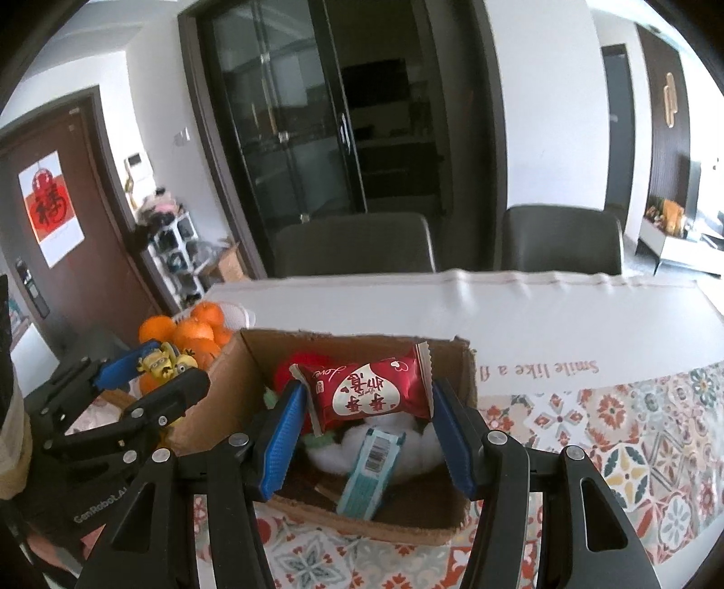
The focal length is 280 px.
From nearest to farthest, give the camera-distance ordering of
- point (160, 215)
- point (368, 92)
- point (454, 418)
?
point (454, 418) < point (368, 92) < point (160, 215)

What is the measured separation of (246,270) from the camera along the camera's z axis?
1.723 meters

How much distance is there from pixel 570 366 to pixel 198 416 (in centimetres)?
46.8

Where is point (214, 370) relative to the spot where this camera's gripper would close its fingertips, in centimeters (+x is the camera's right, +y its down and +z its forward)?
(-14.7, 2.0, 10.7)

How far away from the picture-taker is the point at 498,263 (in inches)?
52.22

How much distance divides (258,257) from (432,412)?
1838mm

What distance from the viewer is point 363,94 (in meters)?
1.129

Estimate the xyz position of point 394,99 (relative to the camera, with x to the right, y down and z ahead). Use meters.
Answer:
(0.146, -1.095, 1.133)

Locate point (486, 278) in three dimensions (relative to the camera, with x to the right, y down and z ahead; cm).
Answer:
(24.2, -6.7, 52.1)

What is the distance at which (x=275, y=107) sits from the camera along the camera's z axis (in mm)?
1122

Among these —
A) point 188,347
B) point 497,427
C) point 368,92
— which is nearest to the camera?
point 497,427

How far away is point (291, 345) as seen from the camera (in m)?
0.264

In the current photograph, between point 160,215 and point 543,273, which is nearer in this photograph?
point 543,273

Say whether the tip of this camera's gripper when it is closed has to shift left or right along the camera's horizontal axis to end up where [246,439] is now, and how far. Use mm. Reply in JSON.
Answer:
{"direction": "left", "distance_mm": 38}

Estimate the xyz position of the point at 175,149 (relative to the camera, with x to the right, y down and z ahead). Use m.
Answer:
(-1.180, -1.008, 1.208)

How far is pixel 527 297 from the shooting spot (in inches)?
17.96

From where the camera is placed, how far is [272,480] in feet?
0.226

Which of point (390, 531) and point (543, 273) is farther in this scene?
point (543, 273)

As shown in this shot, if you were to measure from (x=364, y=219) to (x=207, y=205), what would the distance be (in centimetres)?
139.8

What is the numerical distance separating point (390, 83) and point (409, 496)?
159.5 centimetres

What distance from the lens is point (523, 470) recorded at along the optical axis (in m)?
0.058

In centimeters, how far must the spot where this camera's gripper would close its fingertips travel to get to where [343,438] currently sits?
14.4

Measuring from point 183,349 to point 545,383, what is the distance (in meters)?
0.514

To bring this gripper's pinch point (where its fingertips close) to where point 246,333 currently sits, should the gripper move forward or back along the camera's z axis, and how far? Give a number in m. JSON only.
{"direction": "forward", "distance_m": 0.144}

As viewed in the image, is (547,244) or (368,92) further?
(368,92)

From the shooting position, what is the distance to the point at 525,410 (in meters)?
0.296

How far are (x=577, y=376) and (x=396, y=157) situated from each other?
1408mm
